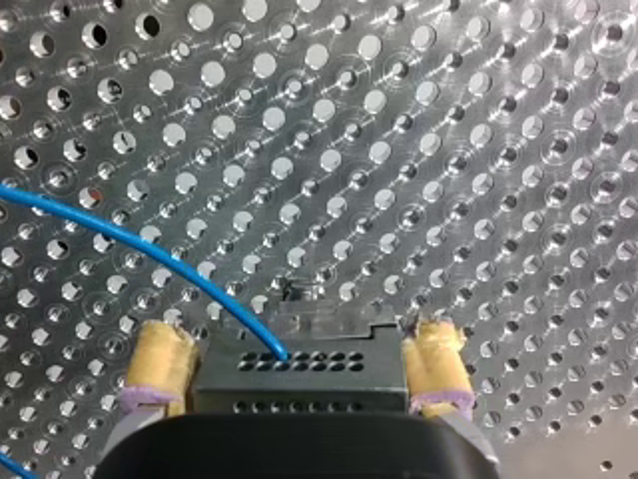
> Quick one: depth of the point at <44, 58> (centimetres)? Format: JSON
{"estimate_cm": 21.8}
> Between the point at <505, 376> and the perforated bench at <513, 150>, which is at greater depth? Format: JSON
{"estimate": "point at <505, 376>"}
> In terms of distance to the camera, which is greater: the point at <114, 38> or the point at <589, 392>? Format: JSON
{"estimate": "point at <589, 392>"}
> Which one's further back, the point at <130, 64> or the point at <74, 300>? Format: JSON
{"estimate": "point at <74, 300>"}
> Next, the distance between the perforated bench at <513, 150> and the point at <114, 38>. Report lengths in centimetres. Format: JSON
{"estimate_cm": 15.7}
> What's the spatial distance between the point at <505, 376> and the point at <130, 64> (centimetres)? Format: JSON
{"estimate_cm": 21.0}
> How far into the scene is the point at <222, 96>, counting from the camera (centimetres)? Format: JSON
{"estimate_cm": 22.6}
